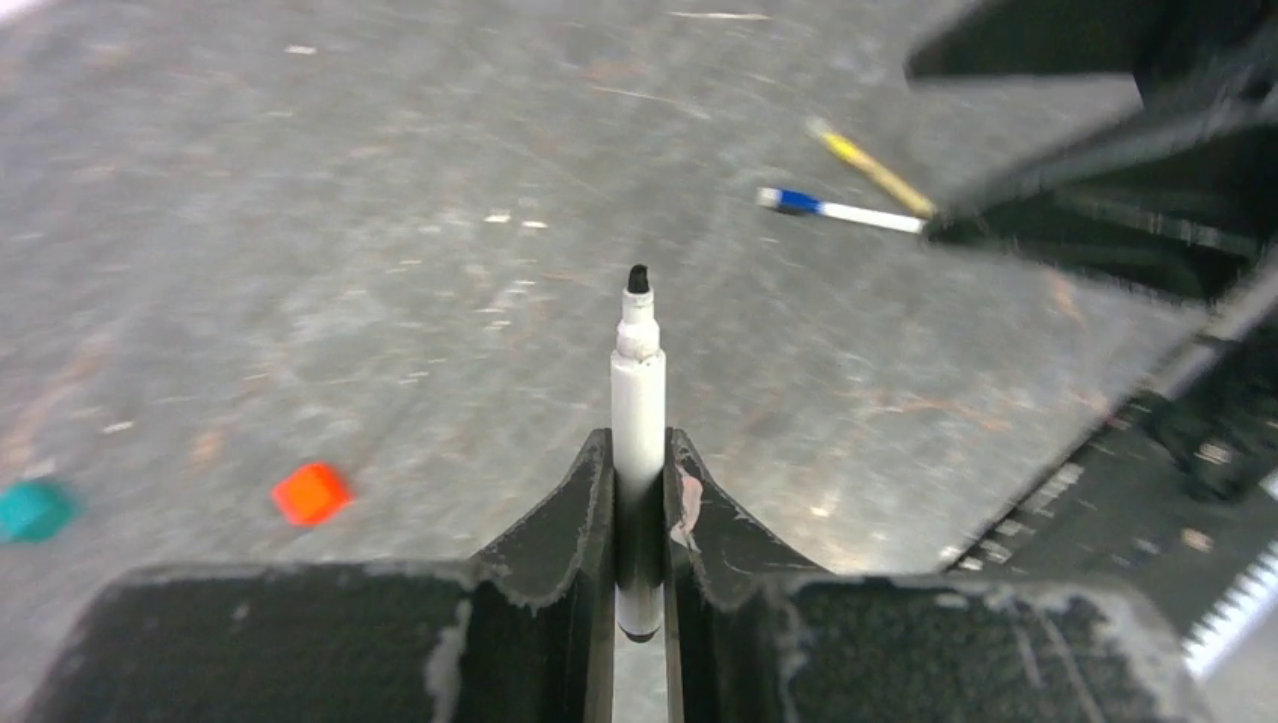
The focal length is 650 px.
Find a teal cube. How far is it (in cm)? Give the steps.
Location: (38, 511)
Endpoints: (37, 479), (37, 541)
Apparent size = 541 - 479 = 62 px
True size: about 3.5 cm
Distance = focal length * true size / apparent size = 650 * 3.5 / 62 = 36.7 cm
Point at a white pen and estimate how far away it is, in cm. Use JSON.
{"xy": [636, 357], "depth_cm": 11.0}
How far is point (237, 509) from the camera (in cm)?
38.4
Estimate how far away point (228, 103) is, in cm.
45.6
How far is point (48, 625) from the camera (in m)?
0.36
